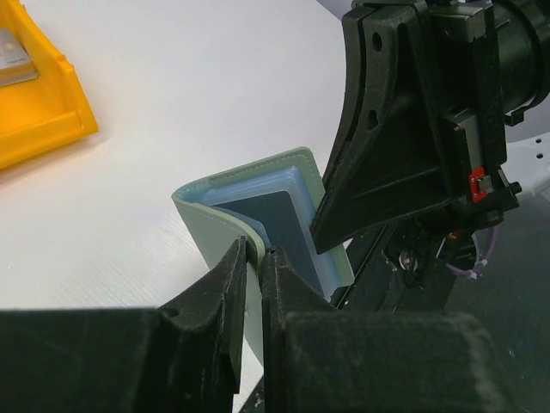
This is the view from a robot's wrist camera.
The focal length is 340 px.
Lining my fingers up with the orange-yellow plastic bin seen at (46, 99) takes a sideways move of 26.5 cm left.
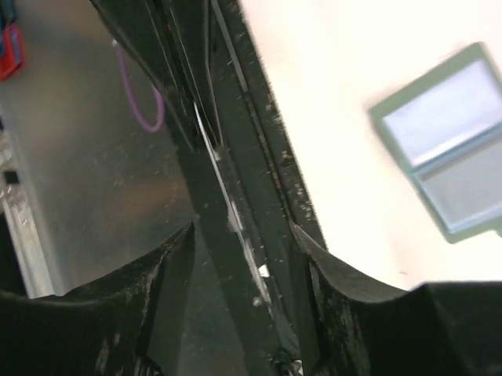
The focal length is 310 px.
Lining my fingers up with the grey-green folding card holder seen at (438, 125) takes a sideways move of 18.5 cm right.
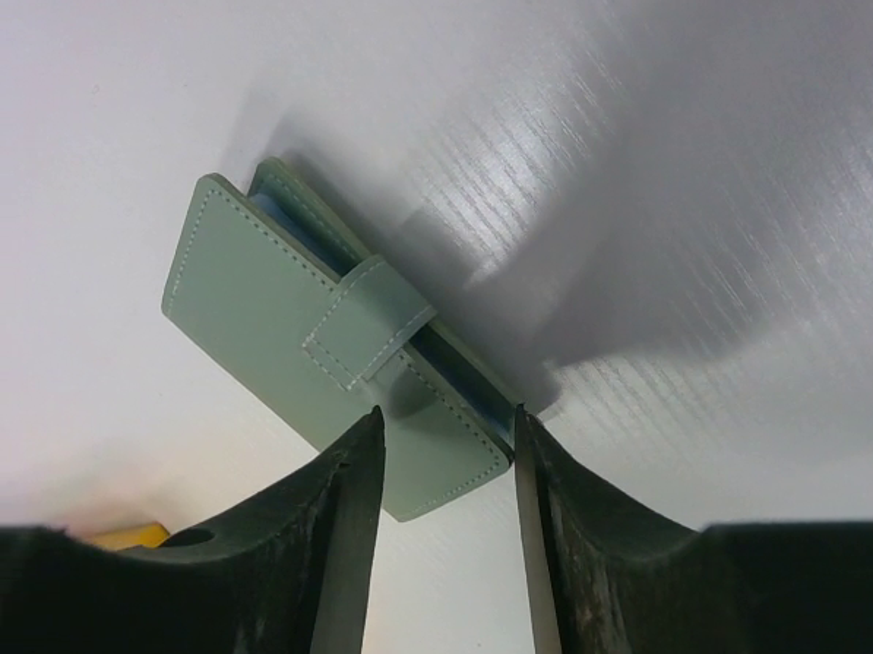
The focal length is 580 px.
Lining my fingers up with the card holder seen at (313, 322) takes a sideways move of 3.5 cm left.
